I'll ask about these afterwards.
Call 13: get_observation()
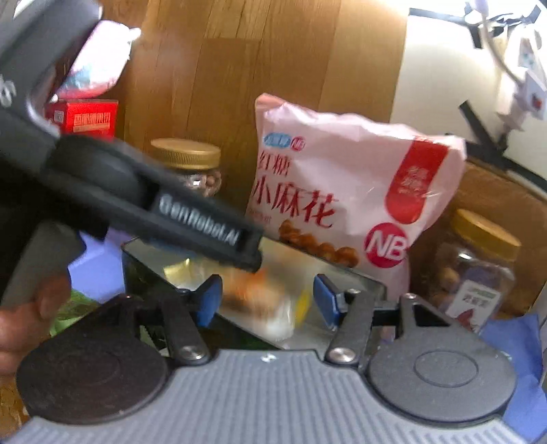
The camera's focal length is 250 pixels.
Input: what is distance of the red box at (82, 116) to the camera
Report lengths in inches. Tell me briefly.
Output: 10.4 inches or so.
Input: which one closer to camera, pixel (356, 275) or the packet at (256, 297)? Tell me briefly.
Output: Closer: the packet at (256, 297)
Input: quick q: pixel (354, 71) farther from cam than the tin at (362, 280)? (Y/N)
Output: Y.
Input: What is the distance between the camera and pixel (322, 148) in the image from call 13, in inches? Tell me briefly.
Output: It's 9.1 inches away.
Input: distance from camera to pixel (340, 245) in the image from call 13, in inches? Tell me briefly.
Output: Roughly 9.0 inches.
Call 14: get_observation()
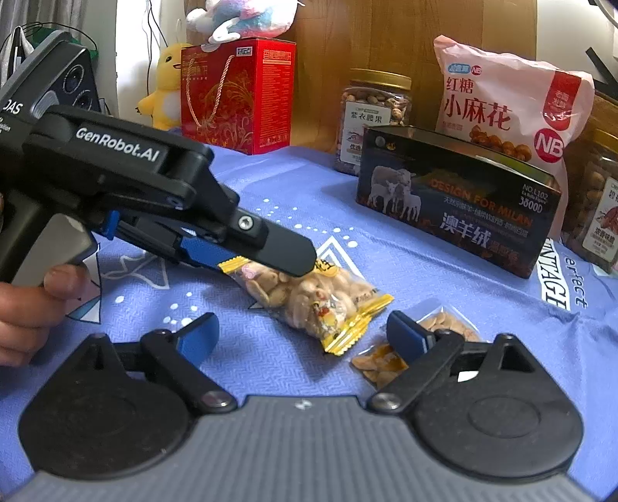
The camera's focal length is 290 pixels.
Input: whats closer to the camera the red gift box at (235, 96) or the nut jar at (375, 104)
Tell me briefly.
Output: The nut jar is closest.
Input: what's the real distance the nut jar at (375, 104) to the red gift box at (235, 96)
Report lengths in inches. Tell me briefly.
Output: Best guess: 8.6 inches.
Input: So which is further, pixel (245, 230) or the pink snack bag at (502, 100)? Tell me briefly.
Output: The pink snack bag at (502, 100).
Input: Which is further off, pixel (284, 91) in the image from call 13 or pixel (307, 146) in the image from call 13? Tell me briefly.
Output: It would be pixel (284, 91) in the image from call 13.
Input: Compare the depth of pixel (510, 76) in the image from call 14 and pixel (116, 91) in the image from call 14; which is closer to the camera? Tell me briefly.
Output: It looks like pixel (510, 76) in the image from call 14 is nearer.
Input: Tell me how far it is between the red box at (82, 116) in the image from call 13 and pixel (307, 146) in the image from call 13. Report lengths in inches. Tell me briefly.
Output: 12.0 inches or so.
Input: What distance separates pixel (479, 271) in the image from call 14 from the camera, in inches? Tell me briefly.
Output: 8.1 inches or so.
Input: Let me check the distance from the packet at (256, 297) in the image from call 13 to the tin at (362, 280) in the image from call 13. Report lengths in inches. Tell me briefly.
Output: They're about 4.2 inches apart.
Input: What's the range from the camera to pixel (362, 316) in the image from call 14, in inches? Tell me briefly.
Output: Maybe 5.8 inches.
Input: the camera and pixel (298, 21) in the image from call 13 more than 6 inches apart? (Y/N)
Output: Y.
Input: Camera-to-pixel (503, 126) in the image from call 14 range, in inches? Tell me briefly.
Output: 10.2 inches or so.
